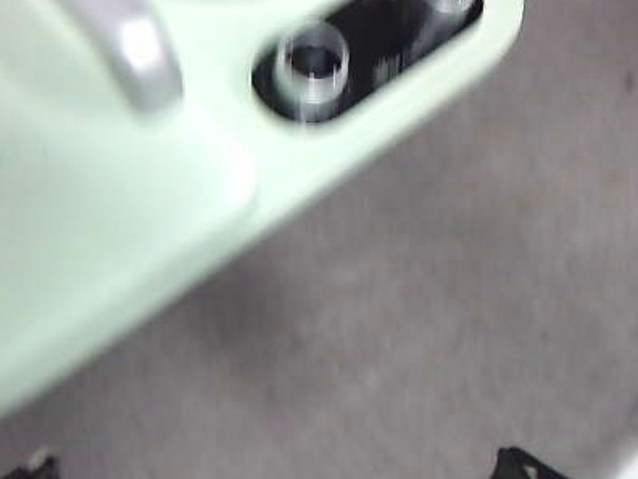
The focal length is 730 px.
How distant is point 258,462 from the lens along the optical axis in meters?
0.341

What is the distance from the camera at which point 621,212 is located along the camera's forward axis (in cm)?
42.5

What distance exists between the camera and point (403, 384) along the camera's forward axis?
36.8 cm

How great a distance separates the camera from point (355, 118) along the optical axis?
34.6 centimetres

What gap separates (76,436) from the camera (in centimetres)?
33.0

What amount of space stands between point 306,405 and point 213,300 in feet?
0.230

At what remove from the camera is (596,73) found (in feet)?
1.488

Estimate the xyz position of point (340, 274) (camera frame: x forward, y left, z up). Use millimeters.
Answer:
(381, -11, -18)

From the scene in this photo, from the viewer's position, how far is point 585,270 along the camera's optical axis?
0.408 m

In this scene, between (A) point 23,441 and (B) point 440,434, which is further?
(B) point 440,434

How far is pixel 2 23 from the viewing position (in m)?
0.293

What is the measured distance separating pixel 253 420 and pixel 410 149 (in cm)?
17.2

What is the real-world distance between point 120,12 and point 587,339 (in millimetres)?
283

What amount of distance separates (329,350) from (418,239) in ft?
0.259

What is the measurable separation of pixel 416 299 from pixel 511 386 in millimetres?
66

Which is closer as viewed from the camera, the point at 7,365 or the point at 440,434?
the point at 7,365

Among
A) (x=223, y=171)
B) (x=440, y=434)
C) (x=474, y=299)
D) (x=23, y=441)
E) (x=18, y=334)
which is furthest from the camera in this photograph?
(x=474, y=299)

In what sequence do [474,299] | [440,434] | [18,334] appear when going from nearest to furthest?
1. [18,334]
2. [440,434]
3. [474,299]

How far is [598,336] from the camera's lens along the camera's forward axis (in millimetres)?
397

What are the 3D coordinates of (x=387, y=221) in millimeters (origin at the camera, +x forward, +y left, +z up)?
(396, -37, 9)

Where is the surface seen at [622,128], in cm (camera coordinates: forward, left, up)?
(44.4, -17.6, 6.4)

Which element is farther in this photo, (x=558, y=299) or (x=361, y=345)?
(x=558, y=299)
